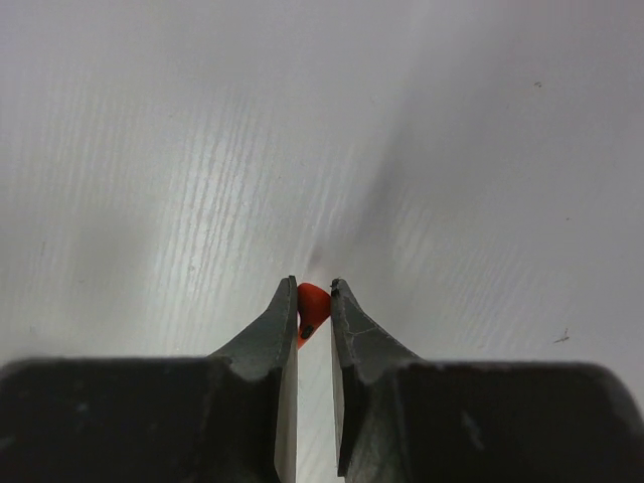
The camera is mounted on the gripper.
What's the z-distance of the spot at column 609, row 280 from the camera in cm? approx. 16.5 centimetres
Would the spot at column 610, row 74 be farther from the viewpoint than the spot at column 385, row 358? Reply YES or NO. YES
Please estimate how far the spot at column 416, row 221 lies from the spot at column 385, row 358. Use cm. approx. 9.5 centimetres
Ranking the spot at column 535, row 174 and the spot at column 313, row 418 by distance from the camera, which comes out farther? the spot at column 313, row 418
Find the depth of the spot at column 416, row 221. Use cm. approx. 16.3 centimetres
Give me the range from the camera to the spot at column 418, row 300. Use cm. approx. 17.2 centimetres
